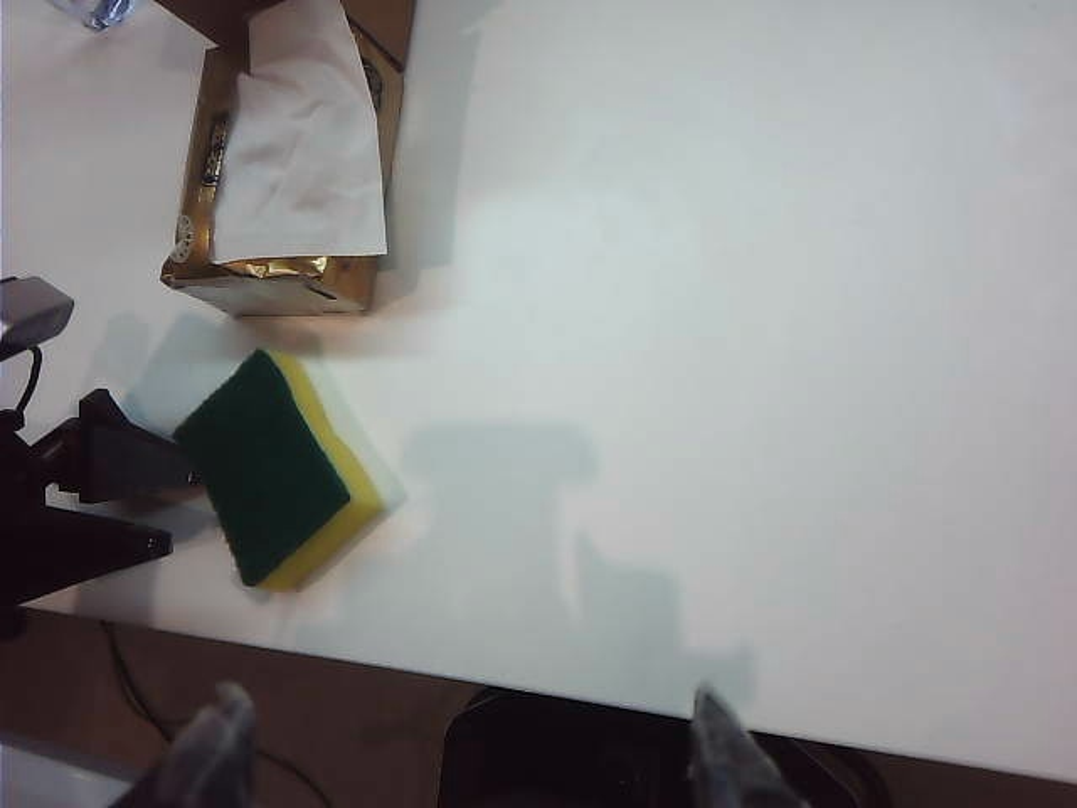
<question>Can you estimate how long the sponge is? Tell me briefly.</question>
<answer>About 10.7cm.</answer>
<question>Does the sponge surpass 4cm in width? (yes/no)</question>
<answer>Yes</answer>
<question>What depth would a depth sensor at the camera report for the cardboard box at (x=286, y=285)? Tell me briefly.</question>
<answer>Approximately 37.7cm.</answer>
